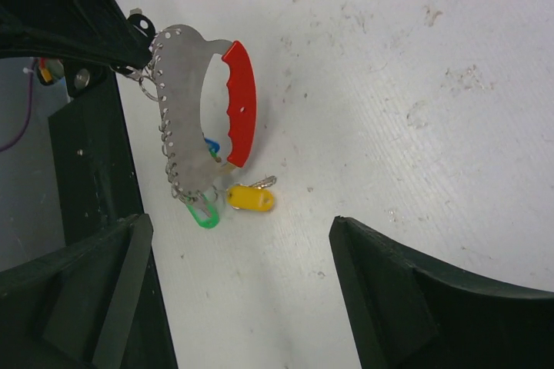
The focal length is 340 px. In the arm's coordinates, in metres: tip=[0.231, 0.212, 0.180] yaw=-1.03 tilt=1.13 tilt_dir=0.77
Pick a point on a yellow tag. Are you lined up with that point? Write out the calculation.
Yellow tag: at (254, 199)
Spot straight below the gripper: (322, 239)
Error right in the image ≈ -0.062 m
Error up in the image ≈ 0.038 m
Image right, in the arm's axes = (cos(yaw), sin(yaw)) = (cos(-1.03), sin(-1.03)) = (0.515, -0.857)
Image up, in the arm's axes = (-sin(yaw), cos(yaw)) = (0.857, 0.515)
Move = error right × image right + error up × image up = -0.062 × (0.515, -0.857) + 0.038 × (0.857, 0.515) = (0.001, 0.073) m
Target = tip + move = (0.231, 0.212) + (0.001, 0.073) = (0.232, 0.285) m
Distance to move = √(0.001² + 0.073²) = 0.073 m
Lined up (within 0.02 m)? 0.073 ≥ 0.02, so no
